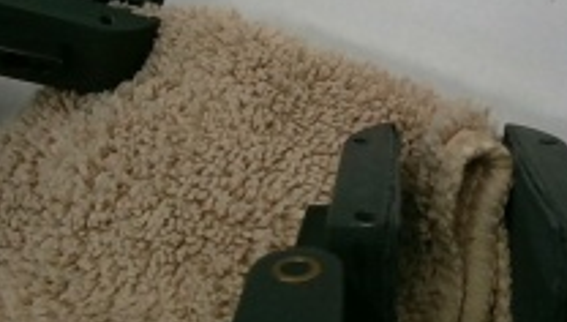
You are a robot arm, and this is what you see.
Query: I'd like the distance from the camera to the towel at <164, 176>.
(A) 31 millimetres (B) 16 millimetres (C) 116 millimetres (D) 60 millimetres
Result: C
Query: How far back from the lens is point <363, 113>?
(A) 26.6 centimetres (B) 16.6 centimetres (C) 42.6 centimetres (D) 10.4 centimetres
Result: D
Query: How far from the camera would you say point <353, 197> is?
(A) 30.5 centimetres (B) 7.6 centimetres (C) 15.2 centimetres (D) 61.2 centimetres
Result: B
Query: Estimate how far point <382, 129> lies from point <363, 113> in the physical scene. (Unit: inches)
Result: 0.4 inches
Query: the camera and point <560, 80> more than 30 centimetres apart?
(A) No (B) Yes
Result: A
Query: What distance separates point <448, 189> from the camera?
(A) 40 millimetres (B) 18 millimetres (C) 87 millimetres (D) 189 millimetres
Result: C
